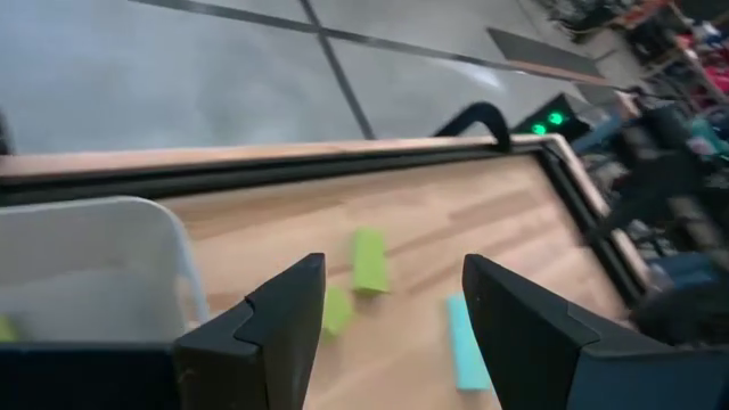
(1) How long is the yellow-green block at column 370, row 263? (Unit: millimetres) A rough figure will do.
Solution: 62
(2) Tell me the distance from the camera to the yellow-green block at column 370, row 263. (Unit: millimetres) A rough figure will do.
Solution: 342
